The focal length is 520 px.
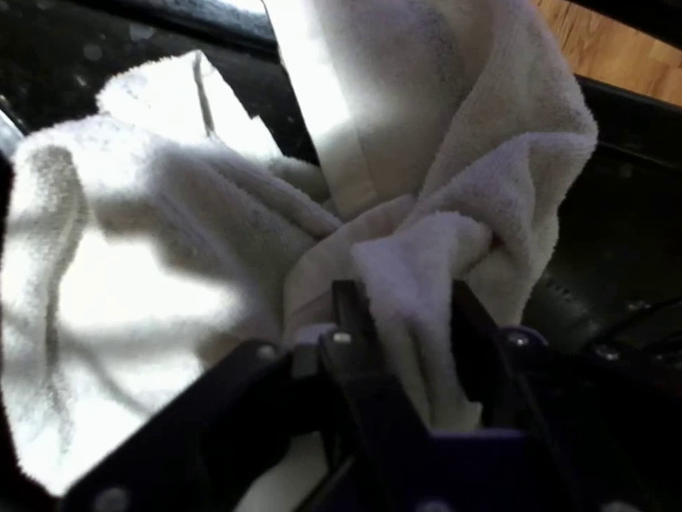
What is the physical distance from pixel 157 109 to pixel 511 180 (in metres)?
0.121

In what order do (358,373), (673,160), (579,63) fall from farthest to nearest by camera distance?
(579,63)
(673,160)
(358,373)

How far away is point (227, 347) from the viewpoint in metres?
0.174

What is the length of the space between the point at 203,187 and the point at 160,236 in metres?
0.022

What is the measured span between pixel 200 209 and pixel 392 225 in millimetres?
69

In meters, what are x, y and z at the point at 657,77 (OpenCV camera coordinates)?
(0.660, -0.375, 1.146)

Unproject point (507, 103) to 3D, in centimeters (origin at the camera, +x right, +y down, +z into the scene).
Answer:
(5.7, -5.2, 18.3)

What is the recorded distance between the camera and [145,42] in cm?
19.6

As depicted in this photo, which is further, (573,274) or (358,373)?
(573,274)

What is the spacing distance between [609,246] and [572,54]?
1.008 m

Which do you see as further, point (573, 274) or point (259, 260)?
point (573, 274)

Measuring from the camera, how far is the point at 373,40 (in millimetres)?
197

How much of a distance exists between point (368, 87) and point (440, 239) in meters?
0.077

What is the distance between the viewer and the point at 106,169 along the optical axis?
0.152 meters

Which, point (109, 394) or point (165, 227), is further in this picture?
point (109, 394)

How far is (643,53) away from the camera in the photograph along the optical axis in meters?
1.125

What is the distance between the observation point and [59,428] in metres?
0.189

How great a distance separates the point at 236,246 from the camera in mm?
179

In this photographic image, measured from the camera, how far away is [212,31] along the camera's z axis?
19.8 centimetres

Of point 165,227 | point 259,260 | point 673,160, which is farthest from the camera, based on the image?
point 673,160

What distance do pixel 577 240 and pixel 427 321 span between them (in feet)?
0.474

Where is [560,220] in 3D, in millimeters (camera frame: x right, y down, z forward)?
(100, -16, 247)

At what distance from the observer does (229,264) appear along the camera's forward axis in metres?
0.173
